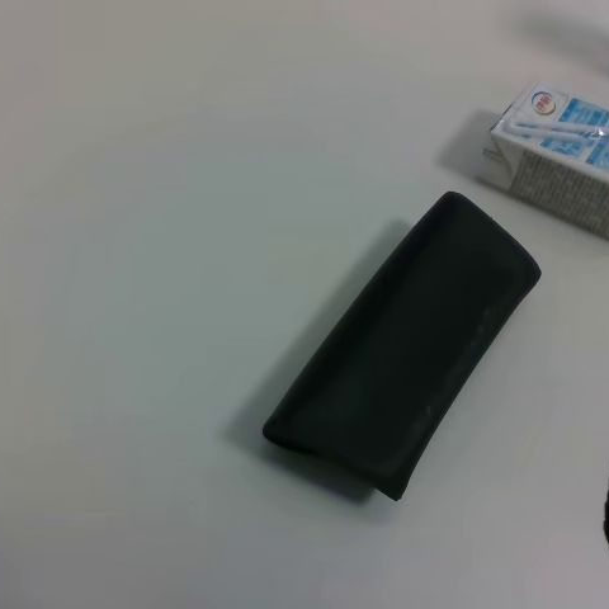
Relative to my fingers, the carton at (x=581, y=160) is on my right.
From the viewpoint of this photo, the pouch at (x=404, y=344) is 38.5 centimetres away.
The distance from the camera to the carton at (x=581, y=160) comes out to 45.3 centimetres.
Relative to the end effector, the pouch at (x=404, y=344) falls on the right.
